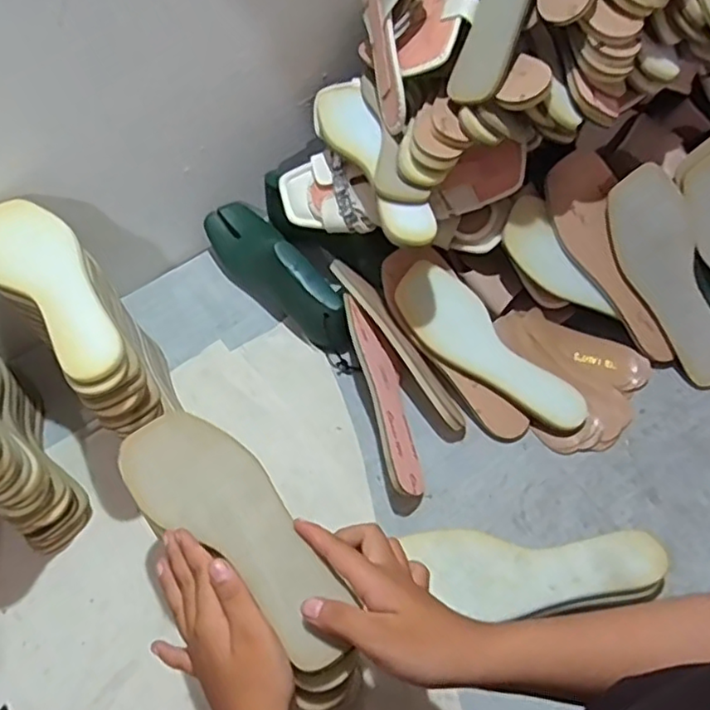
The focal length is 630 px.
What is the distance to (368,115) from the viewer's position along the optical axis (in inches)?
26.95

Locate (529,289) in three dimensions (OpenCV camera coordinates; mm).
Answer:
(194, -73, 702)

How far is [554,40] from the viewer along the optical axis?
0.612 m

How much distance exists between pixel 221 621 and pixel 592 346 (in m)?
0.490

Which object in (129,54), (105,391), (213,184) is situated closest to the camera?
(105,391)

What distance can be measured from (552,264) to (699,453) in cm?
24.4

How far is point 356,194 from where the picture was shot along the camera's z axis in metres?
0.685

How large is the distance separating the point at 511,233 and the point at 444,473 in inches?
10.40

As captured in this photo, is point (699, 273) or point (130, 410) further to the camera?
point (699, 273)

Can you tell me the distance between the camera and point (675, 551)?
58.8 cm

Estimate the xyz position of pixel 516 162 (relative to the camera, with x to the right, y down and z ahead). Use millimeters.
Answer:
(170, -203, 665)

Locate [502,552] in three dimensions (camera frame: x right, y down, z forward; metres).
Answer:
(0.131, 0.176, 0.563)

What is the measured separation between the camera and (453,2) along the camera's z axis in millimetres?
602

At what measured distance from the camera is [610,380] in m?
0.681

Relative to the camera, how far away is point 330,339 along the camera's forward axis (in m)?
0.703

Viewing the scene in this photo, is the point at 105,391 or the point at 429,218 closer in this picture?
the point at 105,391

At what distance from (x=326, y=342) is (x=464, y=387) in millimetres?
162

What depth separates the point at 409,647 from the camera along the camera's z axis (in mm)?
369

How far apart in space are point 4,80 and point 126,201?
0.580 ft

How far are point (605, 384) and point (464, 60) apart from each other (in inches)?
14.23

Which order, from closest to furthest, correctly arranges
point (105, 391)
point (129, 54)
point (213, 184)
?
point (105, 391)
point (129, 54)
point (213, 184)

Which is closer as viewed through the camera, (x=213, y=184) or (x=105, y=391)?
(x=105, y=391)

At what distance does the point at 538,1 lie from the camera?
0.561m
